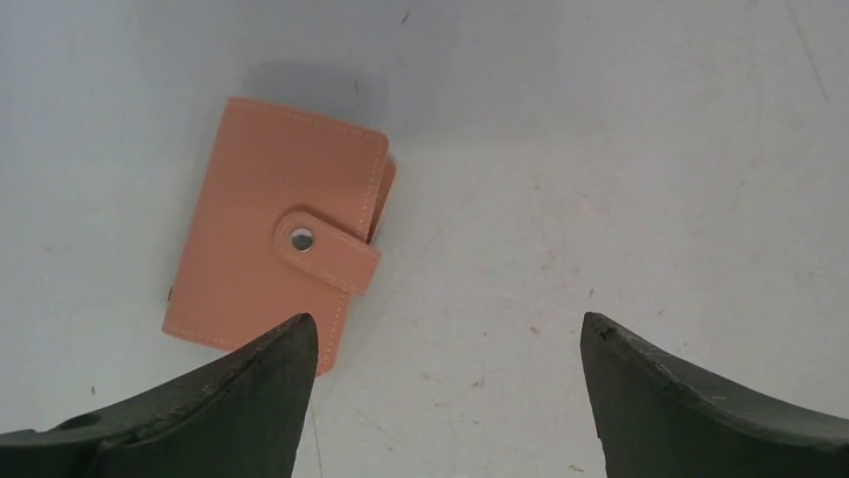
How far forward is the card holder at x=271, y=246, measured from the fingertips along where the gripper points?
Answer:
5.5 cm
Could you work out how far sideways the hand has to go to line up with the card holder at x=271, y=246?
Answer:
7.2 cm to the left
